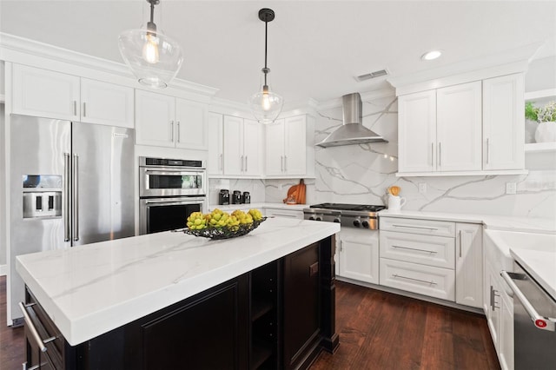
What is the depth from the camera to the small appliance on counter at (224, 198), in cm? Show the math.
Edges: (224, 189), (224, 205)
Real size parallel to the image plane ≈ 26.4 cm
Apparent size = 205 - 189 = 16 px
Focal length ≈ 260 px
Depth = focal length * real size / apparent size = 260 * 26.4 / 16 = 429.0 cm
